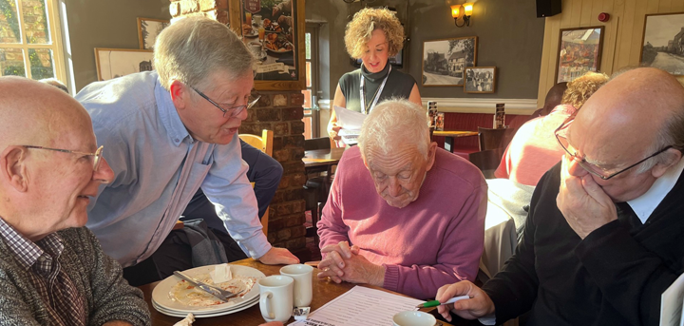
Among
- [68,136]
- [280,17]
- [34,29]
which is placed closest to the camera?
[68,136]

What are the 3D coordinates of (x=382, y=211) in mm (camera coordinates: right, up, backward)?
(147, -176, -1601)

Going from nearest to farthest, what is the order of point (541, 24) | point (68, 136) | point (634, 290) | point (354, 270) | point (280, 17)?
point (68, 136), point (634, 290), point (354, 270), point (280, 17), point (541, 24)

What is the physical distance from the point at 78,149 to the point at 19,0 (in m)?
4.76

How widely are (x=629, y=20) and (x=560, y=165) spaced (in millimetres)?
6390

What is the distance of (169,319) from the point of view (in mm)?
1120

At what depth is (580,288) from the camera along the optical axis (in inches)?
48.6

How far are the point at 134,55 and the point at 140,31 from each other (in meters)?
0.29

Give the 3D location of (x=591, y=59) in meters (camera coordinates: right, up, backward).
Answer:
(3.79, 1.57, -6.70)

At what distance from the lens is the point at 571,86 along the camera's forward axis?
7.34 ft

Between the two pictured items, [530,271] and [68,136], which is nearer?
[68,136]

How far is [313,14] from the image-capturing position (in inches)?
297

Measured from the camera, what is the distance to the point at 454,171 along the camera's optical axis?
5.06 feet

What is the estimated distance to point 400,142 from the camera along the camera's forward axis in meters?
1.42

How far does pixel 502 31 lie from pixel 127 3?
18.6 ft

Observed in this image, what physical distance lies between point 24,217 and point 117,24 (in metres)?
4.77

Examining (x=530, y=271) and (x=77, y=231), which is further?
(x=530, y=271)

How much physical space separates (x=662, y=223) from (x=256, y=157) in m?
2.12

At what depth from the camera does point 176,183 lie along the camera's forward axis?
1.52 m

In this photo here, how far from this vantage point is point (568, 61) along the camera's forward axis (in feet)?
22.5

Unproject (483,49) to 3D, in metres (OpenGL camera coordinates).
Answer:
(2.45, 1.96, -7.66)

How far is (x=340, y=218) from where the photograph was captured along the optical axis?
178cm

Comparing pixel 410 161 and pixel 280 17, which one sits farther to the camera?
pixel 280 17
